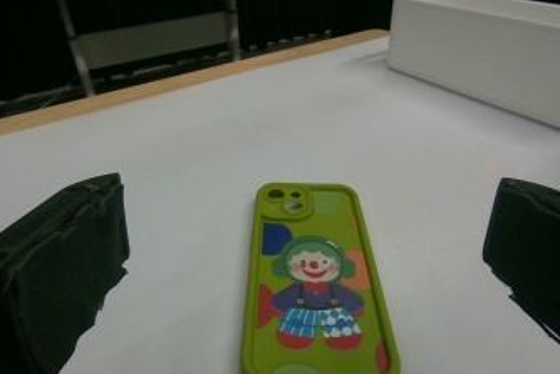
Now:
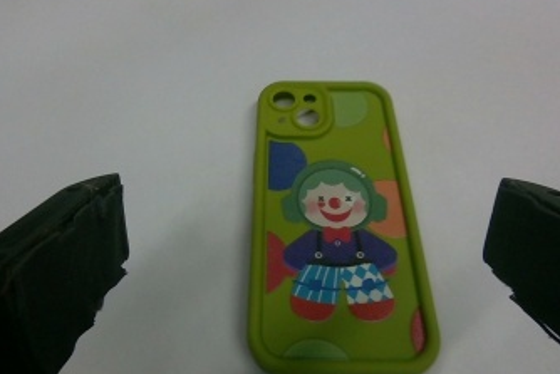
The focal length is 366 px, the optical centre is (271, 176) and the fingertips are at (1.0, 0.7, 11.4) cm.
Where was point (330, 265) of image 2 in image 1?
[309, 308]
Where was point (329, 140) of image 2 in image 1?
[310, 222]
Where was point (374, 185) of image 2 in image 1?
[345, 253]
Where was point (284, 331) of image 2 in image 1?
[270, 357]
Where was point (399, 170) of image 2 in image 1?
[365, 243]
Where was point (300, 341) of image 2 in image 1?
[284, 365]
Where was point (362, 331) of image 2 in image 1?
[336, 358]
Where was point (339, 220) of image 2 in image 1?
[317, 277]
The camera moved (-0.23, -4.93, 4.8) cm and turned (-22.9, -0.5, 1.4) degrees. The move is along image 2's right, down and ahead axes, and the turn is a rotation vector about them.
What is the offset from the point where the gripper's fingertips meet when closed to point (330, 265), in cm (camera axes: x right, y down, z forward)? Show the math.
Same point in image 1: (309, 308)
Lens distortion: small
Corrected for the turn = (309, 308) rotated by (22.9, 0.5, -1.4) degrees = (311, 156)
Parallax in y = 156 − 265 = -109 px
Pixels from centre = 156 − 176 = -20 px
Depth = (focal length × move down − pixels from centre × move ahead) ÷ parallax = (366 × (-4.93) − (-20) × 4.8) ÷ (-109) = (-1804.38 − (-96)) ÷ (-109) = -1708.38 ÷ (-109) = 15.7 cm
Right of the camera = (x − centre x) × depth ÷ focal length = (330 − 271) × 15.7 ÷ 366 = 2.5 cm
Down from the camera = (y − centre y) × depth ÷ focal length = (265 − 176) × 15.7 ÷ 366 = 3.8 cm
Offset = (right, down, depth) − fingertips = (2.5, 3.8, 15.7) − (1.0, 0.7, 11.4) = (1.5, 3.1, 4.3) cm
Between the fingers? no
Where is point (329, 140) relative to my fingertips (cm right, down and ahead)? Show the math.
Same point in image 1: (310, 222)
Lens distortion: small
Corrected for the turn = (310, 222) rotated by (22.9, 0.5, -1.4) degrees = (314, 72)
Parallax in y = 72 − 140 = -68 px
Pixels from centre = 72 − 176 = -104 px
Depth = (focal length × move down − pixels from centre × move ahead) ÷ parallax = (366 × (-4.93) − (-104) × 4.8) ÷ (-68) = (-1804.38 − (-499.2)) ÷ (-68) = -1305.18 ÷ (-68) = 19.2 cm
Right of the camera = (x − centre x) × depth ÷ focal length = (329 − 271) × 19.2 ÷ 366 = 3.0 cm
Down from the camera = (y − centre y) × depth ÷ focal length = (140 − 176) × 19.2 ÷ 366 = -1.9 cm
Offset = (right, down, depth) − fingertips = (3.0, -1.9, 19.2) − (1.0, 0.7, 11.4) = (2.0, -2.6, 7.8) cm
Between the fingers? no
